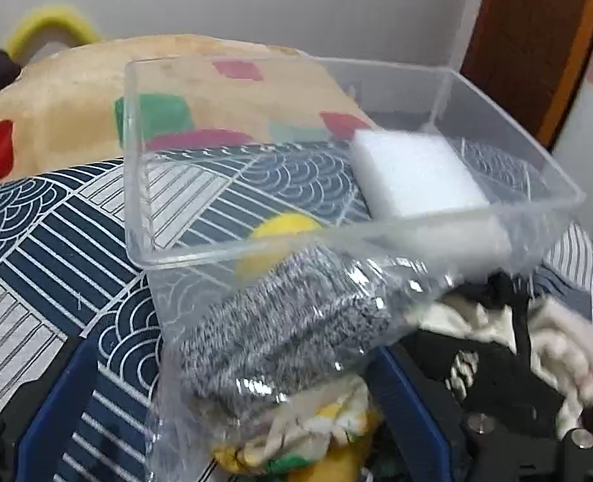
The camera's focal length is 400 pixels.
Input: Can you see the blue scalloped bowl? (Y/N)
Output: N
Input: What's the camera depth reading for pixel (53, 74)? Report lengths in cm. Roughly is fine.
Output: 49
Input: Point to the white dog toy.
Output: No white dog toy in this image
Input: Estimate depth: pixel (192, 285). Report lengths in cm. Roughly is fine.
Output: 13
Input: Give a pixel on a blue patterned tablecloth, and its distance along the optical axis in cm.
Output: (27, 285), 17 centimetres
